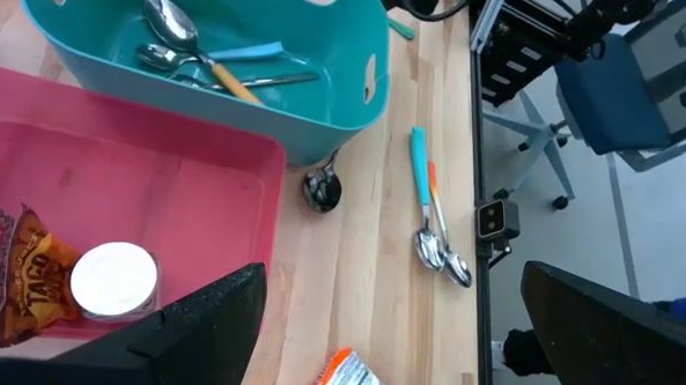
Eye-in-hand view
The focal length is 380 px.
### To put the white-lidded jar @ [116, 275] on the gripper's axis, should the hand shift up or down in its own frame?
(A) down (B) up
A

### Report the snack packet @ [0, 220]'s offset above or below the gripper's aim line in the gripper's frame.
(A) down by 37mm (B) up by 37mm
A

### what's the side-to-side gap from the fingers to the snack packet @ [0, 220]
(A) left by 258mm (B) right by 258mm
A

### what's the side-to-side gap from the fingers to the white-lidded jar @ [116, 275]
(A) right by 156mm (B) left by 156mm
B

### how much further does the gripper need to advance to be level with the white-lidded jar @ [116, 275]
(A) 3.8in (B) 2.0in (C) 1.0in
A

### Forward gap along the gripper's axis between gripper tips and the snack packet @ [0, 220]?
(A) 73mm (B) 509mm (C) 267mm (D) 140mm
D

